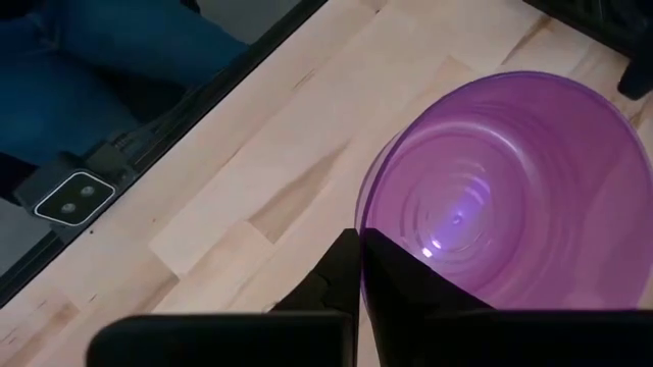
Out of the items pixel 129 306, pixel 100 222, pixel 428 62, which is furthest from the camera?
pixel 428 62

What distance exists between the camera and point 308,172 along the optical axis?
294 mm

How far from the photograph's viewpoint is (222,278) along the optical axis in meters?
0.27

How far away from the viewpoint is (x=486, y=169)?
15.4 cm

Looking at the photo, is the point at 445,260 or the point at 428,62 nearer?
the point at 445,260

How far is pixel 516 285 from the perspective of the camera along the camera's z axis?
0.15 meters

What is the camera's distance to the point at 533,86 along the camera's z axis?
129 millimetres

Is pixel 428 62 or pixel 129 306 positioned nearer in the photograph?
pixel 129 306

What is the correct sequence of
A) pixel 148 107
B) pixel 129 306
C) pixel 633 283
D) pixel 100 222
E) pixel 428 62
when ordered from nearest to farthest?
pixel 633 283
pixel 129 306
pixel 100 222
pixel 428 62
pixel 148 107

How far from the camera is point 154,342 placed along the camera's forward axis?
0.04 m

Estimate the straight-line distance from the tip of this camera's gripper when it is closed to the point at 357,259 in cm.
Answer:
2.9

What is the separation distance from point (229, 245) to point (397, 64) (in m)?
0.23

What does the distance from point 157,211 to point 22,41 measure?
57.0 centimetres

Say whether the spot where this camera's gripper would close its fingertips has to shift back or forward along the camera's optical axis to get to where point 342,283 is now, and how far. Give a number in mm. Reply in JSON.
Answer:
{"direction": "back", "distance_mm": 42}

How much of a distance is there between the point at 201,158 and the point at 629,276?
11.73 inches

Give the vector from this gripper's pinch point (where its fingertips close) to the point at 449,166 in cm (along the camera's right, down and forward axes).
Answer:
(4.4, -2.7, 4.3)

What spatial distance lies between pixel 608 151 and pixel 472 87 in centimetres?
6.2

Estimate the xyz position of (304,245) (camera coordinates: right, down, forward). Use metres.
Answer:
(-0.022, 0.049, 0.274)

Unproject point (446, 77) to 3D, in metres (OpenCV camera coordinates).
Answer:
(0.112, -0.104, 0.321)

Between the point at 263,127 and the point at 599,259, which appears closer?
the point at 599,259

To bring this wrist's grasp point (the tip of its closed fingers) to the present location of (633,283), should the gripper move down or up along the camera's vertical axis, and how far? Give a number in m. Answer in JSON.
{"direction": "down", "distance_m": 0.020}

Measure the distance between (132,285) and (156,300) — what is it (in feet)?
0.08

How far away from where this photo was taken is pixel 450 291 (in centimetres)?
6.4

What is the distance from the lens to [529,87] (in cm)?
13.0

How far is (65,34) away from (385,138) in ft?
2.24

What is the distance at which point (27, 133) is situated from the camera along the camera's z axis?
55.2 centimetres

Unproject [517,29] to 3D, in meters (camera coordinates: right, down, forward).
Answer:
(0.191, -0.161, 0.337)
